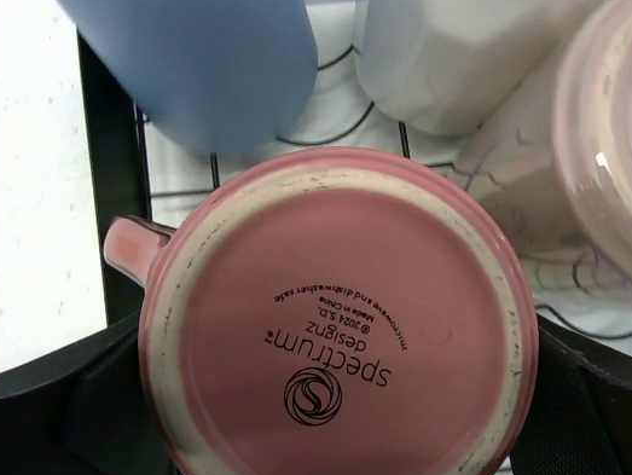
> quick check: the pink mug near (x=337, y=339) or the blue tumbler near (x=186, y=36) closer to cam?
The pink mug.
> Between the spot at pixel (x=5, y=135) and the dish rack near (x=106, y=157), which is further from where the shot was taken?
The spot at pixel (x=5, y=135).
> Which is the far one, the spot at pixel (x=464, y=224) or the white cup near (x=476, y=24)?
The white cup near (x=476, y=24).
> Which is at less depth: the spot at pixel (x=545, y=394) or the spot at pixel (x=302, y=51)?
The spot at pixel (x=545, y=394).
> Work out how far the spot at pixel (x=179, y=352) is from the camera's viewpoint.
94 mm.
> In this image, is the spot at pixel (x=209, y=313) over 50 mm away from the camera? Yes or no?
Yes.
